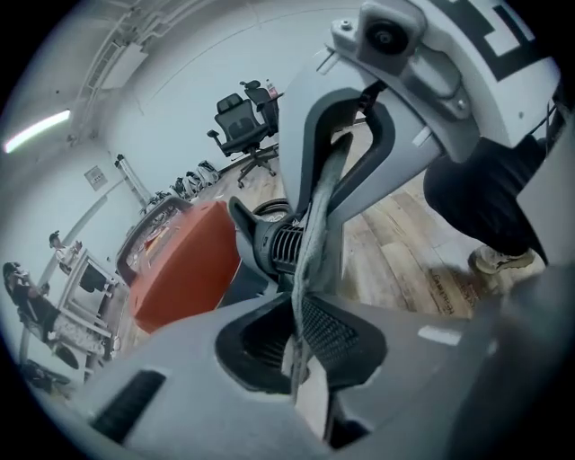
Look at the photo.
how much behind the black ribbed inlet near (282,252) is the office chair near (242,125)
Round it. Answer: 1.30 m
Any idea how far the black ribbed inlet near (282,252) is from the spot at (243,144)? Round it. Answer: 1.41 m
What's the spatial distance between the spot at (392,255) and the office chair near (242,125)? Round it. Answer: 1.99 m
